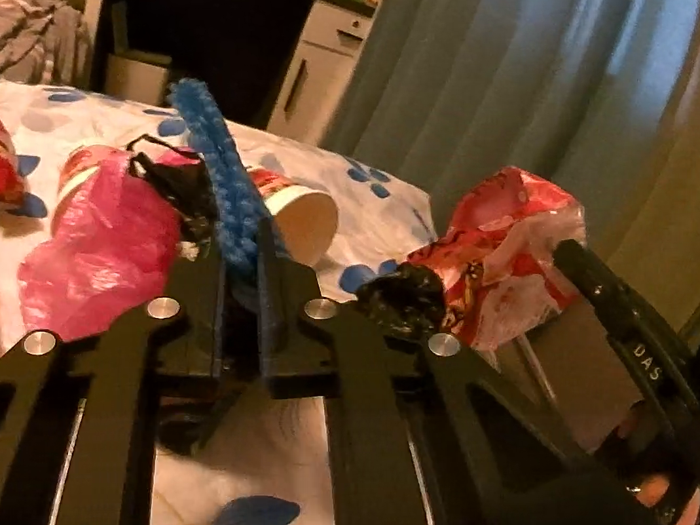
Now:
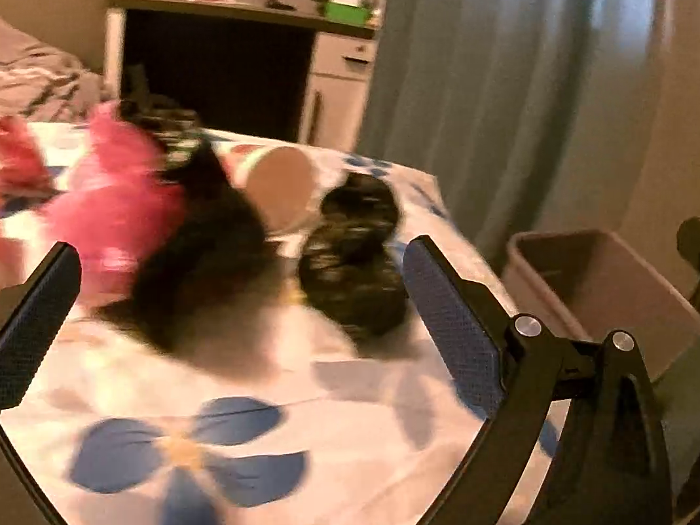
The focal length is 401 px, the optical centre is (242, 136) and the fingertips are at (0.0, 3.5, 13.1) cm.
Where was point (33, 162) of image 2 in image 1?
[2, 173]
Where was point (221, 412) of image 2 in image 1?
[241, 513]
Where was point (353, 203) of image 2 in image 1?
[405, 300]
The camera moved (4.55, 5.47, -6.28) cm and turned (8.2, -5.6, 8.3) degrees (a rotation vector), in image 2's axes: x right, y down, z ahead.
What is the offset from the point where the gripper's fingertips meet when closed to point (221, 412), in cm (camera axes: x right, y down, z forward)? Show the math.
Match in image 1: (241, 513)
Lens distortion: too large to triangulate
Estimated depth ≈ 15.7 cm
Right of the camera ≈ -1.0 cm
Down from the camera ≈ 13.1 cm
Offset = (right, down, depth) − fingertips = (-1.0, 13.1, 15.7) − (0.0, 3.5, 13.1) = (-1.0, 9.6, 2.6) cm
Between the fingers? no
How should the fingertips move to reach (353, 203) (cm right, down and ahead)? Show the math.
Match in image 1: (405, 300)
Lens distortion: too large to triangulate
Estimated depth ≈ 22.3 cm
Right of the camera ≈ 6.4 cm
Down from the camera ≈ 3.9 cm
Offset = (right, down, depth) − fingertips = (6.4, 3.9, 22.3) − (0.0, 3.5, 13.1) = (6.4, 0.4, 9.2) cm
Between the fingers? no
